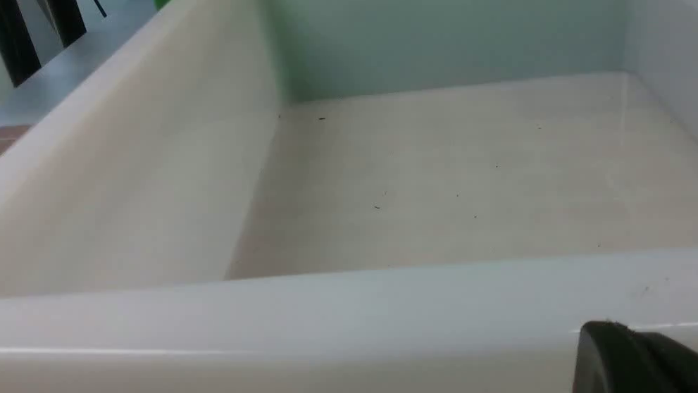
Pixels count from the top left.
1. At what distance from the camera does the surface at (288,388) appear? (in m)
Approximately 0.145 m.
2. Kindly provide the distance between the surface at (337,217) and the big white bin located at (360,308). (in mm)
They're about 266 mm apart.
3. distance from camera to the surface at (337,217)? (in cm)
Maybe 41.3 cm.
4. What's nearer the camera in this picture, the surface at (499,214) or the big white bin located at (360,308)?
Closer: the big white bin located at (360,308)
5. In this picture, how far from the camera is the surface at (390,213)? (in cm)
Close to 41.3 cm.
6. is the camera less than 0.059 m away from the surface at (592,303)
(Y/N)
N
